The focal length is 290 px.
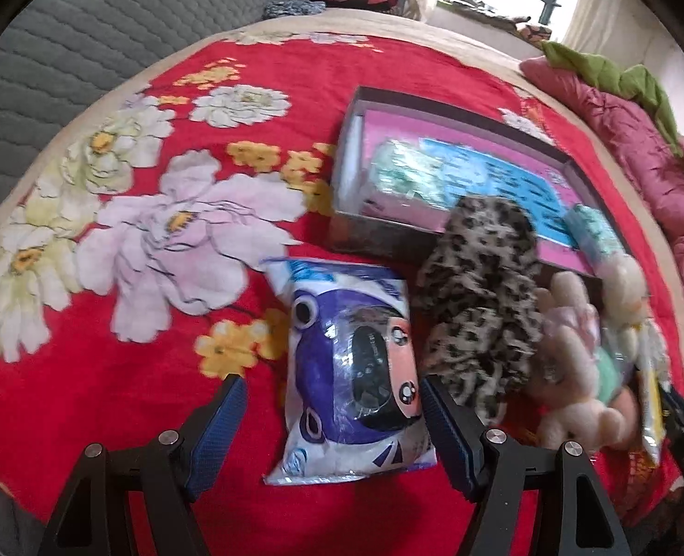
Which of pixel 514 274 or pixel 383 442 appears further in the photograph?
pixel 514 274

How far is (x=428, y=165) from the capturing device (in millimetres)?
183

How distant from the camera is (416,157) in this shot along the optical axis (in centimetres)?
18.6

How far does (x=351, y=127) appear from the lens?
0.749 ft

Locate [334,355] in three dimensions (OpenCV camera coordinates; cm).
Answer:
(-0.3, 2.8, 10.3)

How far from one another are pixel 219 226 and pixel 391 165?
0.111m

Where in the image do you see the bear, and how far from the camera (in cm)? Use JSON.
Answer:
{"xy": [572, 356], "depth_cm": 9.8}

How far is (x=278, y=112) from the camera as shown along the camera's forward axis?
24.4cm

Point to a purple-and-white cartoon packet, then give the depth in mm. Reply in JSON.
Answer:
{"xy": [350, 379], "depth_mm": 100}

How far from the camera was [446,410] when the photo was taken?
0.083 metres

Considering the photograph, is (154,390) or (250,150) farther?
(250,150)

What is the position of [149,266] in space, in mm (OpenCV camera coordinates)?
(-106, -9, 133)

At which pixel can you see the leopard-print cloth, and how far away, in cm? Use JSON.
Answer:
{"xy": [480, 300], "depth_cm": 11.6}

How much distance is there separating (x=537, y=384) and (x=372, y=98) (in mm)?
308

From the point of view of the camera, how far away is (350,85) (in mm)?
308

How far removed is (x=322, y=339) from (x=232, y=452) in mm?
64

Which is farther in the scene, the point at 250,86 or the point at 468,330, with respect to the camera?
the point at 250,86

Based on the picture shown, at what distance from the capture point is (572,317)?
0.356 feet

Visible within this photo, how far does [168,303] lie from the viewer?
12.5 cm

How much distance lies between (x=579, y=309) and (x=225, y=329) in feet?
0.583
